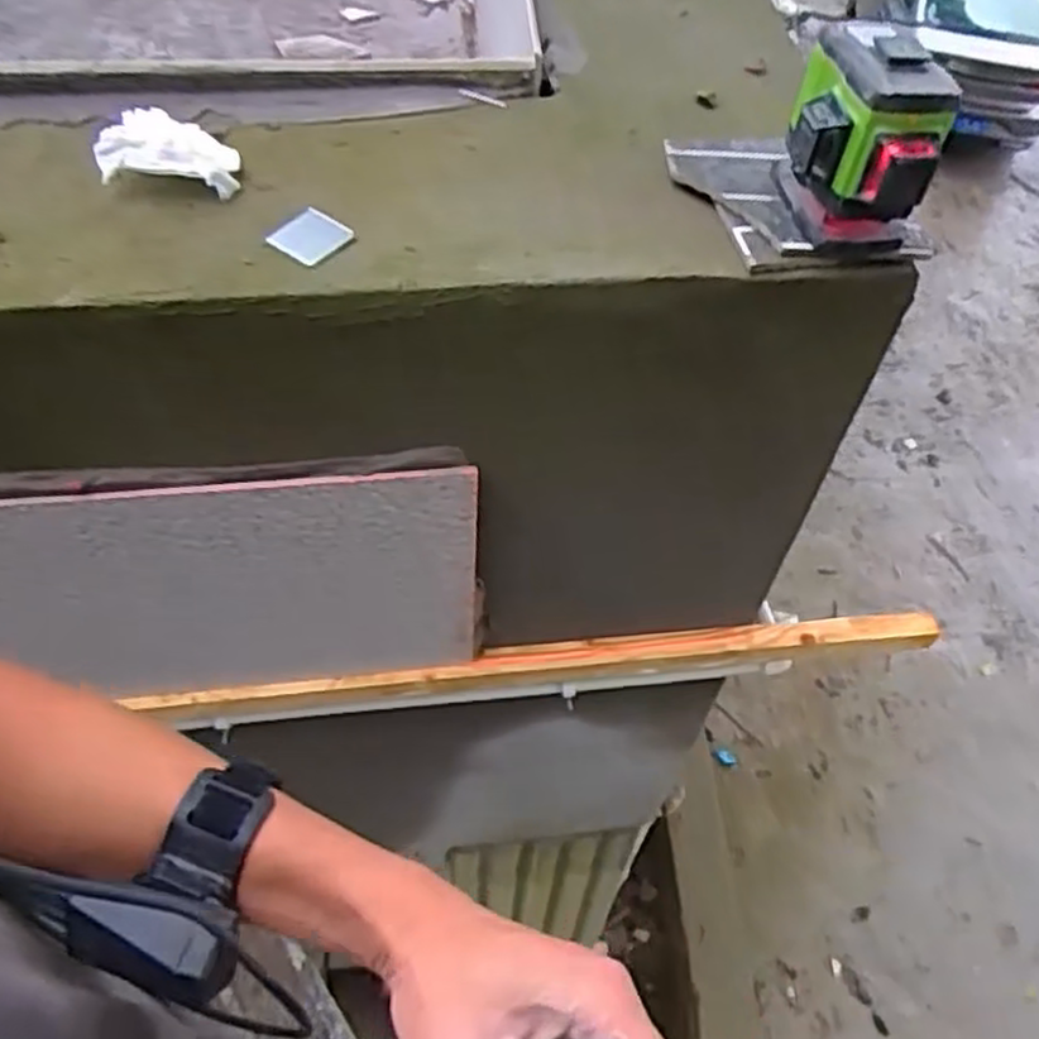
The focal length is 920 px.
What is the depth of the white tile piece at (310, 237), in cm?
62.7
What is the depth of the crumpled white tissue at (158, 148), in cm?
67.0
